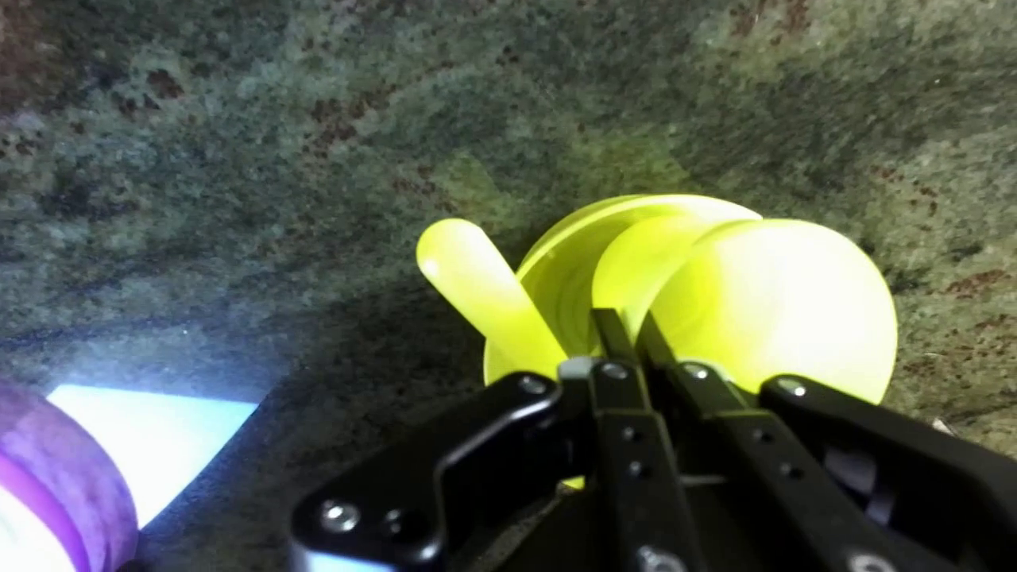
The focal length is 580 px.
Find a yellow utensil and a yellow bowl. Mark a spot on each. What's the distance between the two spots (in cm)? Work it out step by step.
Yellow utensil: pixel (464, 267), depth ≈ 17.2 cm
Yellow bowl: pixel (556, 271), depth ≈ 20.3 cm
Gap across the image ≈ 3.0 cm
Depth gap = 20.3 - 17.2 = 3.1 cm
Distance = √(gap across the image² + depth gap²) = √(3.0² + 3.1²) = 4.3 cm
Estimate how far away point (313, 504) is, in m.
0.088
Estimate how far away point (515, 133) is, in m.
0.215
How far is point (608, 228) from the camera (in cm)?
20.1
